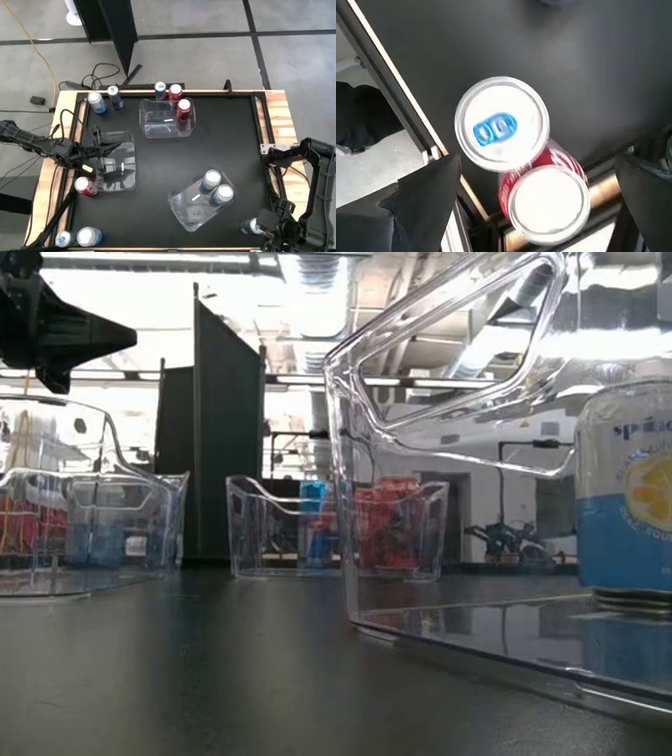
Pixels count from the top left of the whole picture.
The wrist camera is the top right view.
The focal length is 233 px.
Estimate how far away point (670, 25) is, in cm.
25.4
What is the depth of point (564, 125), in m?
0.26
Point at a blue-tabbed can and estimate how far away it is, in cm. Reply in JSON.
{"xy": [501, 123], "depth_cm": 12.3}
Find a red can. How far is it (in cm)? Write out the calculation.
Location: (545, 193)
Endpoints: (512, 223), (583, 172)
Size in pixels = √((583 - 512)² + (223 - 172)²) = 87 px
Actual size ≈ 5.6 cm
Depth = focal length · actual size / size in pixels = 233 · 5.6 / 87 = 15.0 cm
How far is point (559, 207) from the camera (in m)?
0.15
